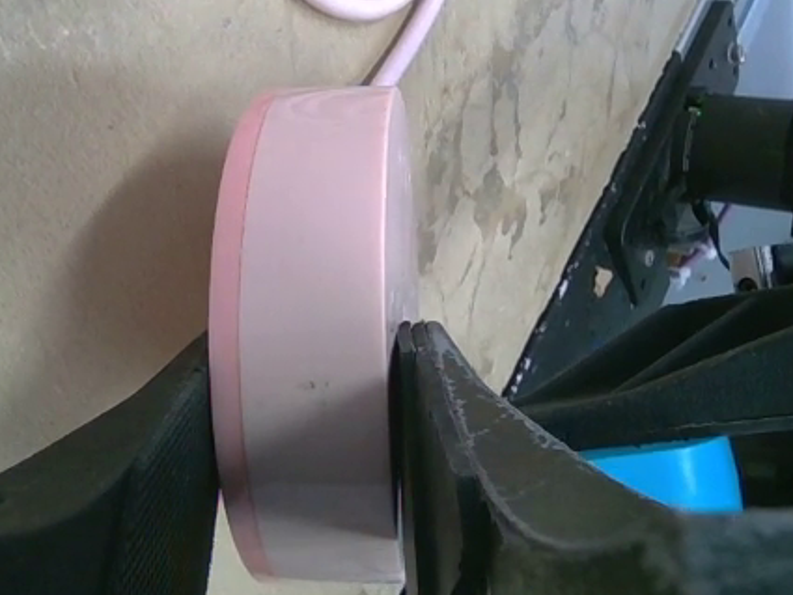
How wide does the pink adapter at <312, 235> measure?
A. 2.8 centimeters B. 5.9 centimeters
A
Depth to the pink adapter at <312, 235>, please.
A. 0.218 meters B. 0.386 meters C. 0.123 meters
C
